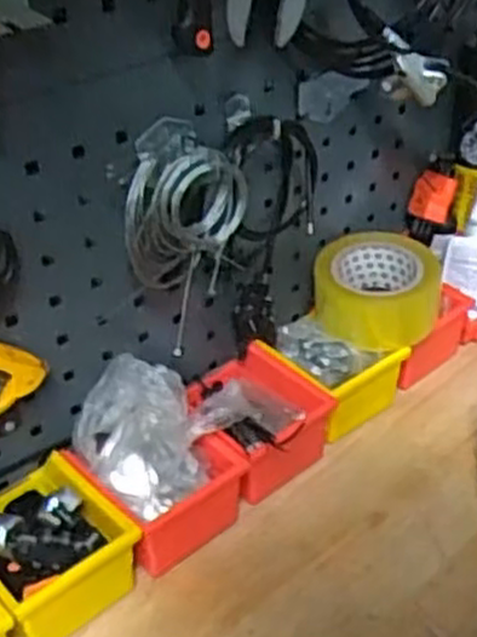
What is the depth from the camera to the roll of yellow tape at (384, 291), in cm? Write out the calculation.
Edge pixels: (313, 291), (440, 291)
Actual size across the line of sight ≈ 12.5 cm
Size in pixels = 440 - 313 = 127 px
Focal length ≈ 870 px
Depth = focal length * actual size / size in pixels = 870 * 12.5 / 127 = 85.6 cm
